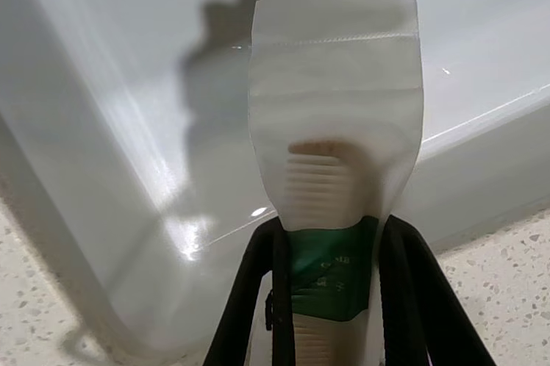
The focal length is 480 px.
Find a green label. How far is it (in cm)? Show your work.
Location: (332, 251)
Endpoints: (333, 229), (337, 320)
Span in the image = sqrt((337 - 333)**2 + (320 - 229)**2) = 91 px
Actual span ~ 2.4 cm
Depth = focal length * actual span / span in the image = 480 * 2.4 / 91 = 12.7 cm
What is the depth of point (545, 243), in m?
0.20
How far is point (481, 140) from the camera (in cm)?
31.1
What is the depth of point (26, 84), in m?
0.22
